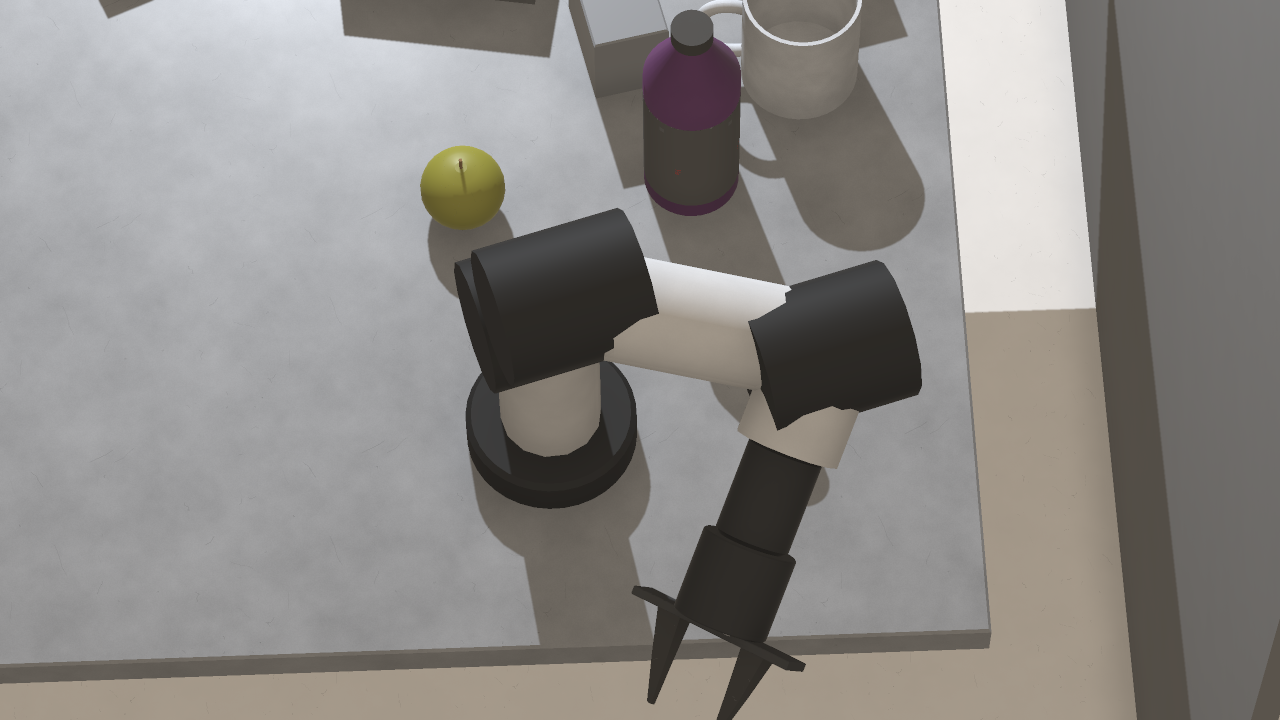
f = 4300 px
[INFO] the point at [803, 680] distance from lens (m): 3.79
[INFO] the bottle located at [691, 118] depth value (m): 3.03
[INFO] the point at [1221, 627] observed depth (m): 3.23
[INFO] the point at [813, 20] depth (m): 3.21
